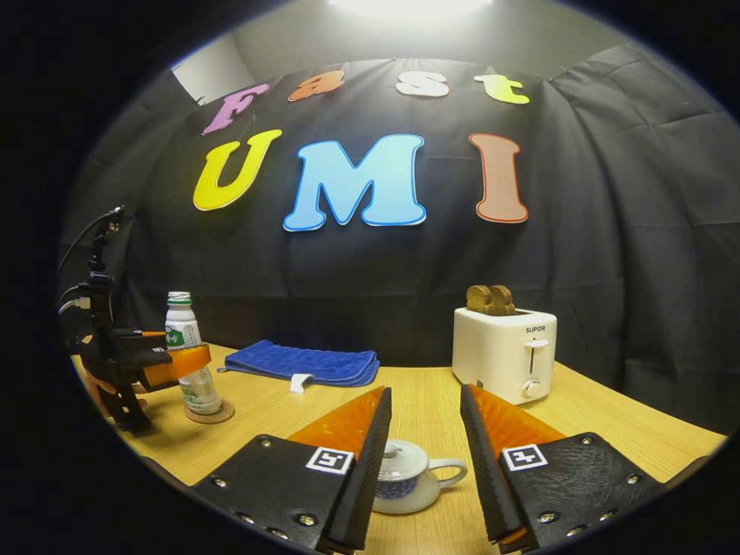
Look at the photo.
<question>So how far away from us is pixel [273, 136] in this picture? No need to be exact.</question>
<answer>About 613 millimetres.</answer>
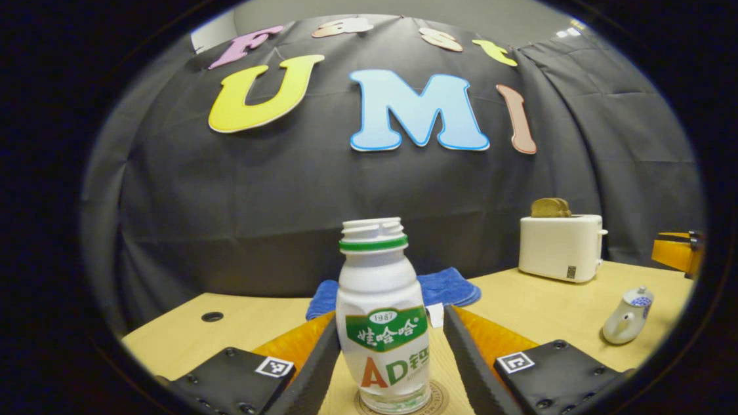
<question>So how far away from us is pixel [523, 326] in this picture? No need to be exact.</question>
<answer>About 206 millimetres.</answer>
